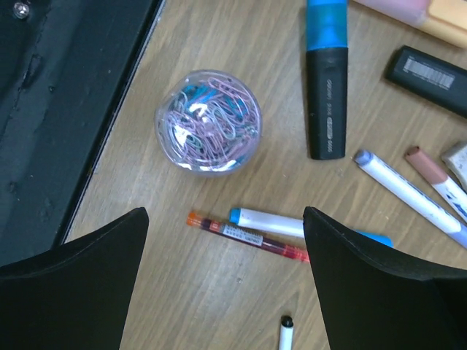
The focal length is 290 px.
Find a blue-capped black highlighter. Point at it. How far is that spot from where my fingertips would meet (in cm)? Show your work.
Where the fingertips would meet: at (223, 214), depth ≈ 14.9 cm
Blue-capped black highlighter: at (325, 79), depth ≈ 18.7 cm
Ahead = object depth - fingertip depth = 18.7 - 14.9 = 3.8 cm
Right of the fingertips ≈ 6.5 cm
Down from the fingertips ≈ -8.3 cm
Distance = √(ahead² + right² + down²) = √(3.8² + 6.5² + (-8.3)²) = 11.2 cm
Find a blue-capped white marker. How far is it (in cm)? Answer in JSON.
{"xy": [269, 221], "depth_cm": 21.1}
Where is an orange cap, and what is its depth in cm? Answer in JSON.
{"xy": [194, 219], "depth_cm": 21.4}
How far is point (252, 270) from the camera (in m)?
0.227
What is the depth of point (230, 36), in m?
0.197
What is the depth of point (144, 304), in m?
0.233
